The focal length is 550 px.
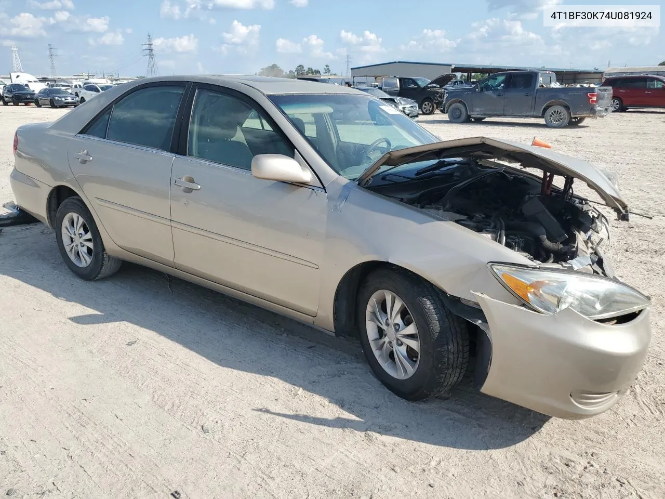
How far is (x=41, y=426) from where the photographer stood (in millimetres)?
2852

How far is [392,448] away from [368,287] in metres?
0.87

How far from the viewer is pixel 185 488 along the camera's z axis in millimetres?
2439

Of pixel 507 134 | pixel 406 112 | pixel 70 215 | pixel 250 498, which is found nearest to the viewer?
pixel 250 498

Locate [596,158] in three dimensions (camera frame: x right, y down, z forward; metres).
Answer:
(5.46, -1.88, 11.38)

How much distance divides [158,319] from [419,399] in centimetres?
210

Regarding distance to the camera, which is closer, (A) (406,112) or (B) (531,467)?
(B) (531,467)

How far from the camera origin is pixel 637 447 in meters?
2.69

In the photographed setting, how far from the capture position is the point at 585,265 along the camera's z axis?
9.21ft

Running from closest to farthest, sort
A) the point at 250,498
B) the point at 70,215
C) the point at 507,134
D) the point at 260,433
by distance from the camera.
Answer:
the point at 250,498
the point at 260,433
the point at 70,215
the point at 507,134

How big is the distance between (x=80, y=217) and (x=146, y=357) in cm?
174

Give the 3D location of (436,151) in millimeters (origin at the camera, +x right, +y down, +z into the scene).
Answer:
(578, -546, 3074)

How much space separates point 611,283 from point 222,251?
2323mm

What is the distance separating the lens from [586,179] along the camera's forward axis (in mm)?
2877

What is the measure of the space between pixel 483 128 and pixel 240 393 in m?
17.3

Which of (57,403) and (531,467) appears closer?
(531,467)

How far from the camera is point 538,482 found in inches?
97.0

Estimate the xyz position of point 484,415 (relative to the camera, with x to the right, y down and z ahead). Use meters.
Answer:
(0.82, 0.89, 2.97)

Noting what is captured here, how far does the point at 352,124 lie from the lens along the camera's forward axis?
4000 millimetres

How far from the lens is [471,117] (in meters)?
21.0

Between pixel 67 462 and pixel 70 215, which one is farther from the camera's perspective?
pixel 70 215

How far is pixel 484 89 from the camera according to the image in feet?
66.2

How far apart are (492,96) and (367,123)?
17.3 metres
